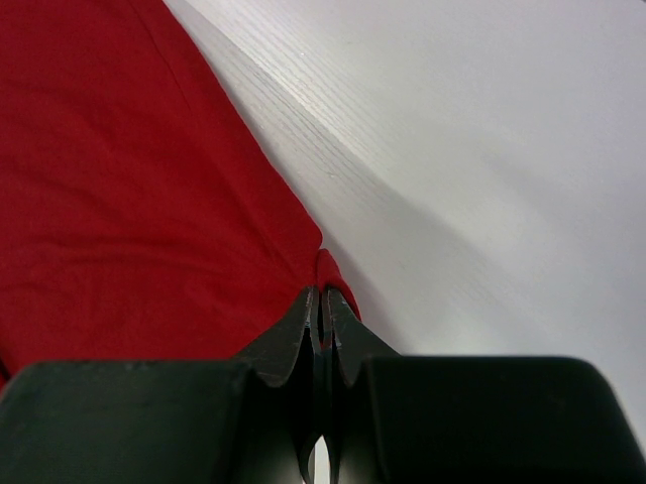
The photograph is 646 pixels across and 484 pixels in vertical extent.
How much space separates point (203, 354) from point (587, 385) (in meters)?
0.254

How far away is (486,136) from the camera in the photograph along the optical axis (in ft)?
0.748

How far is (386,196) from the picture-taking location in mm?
238

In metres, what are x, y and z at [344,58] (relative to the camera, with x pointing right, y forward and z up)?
(0.016, 0.246, 0.113)

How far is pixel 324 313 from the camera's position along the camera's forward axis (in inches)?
4.57

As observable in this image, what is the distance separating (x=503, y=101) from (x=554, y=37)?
4.5cm

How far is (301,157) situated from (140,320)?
0.500 feet

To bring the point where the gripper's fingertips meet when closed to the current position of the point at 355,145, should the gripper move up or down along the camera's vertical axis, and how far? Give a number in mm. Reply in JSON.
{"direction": "up", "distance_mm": 78}

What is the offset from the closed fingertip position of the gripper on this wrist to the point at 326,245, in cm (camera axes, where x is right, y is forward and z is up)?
(0.4, 9.5, 1.8)

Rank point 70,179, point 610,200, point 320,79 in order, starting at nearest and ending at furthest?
point 610,200, point 320,79, point 70,179

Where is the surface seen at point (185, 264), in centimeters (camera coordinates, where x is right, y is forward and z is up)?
(-8.8, 26.2, -1.6)

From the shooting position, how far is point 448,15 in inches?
9.26

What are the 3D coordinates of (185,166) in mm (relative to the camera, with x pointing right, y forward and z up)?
(-90, 265, 49)

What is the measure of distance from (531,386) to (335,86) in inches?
9.48

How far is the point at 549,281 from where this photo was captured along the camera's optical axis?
0.218 m

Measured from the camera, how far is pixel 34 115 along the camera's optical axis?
0.291m

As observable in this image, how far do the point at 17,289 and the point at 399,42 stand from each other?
0.315 metres

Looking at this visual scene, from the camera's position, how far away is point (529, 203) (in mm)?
222

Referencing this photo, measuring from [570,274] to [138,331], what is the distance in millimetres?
268

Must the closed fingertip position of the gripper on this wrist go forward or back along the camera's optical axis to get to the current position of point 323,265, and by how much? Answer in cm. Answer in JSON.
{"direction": "forward", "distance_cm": 8.7}

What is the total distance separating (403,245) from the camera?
0.770ft

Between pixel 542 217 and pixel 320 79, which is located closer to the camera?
pixel 542 217

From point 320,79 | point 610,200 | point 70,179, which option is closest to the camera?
point 610,200

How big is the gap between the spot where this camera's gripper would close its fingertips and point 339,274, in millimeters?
90

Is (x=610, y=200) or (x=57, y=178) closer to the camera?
(x=610, y=200)

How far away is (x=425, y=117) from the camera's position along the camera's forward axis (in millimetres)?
235

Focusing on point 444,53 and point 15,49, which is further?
point 15,49
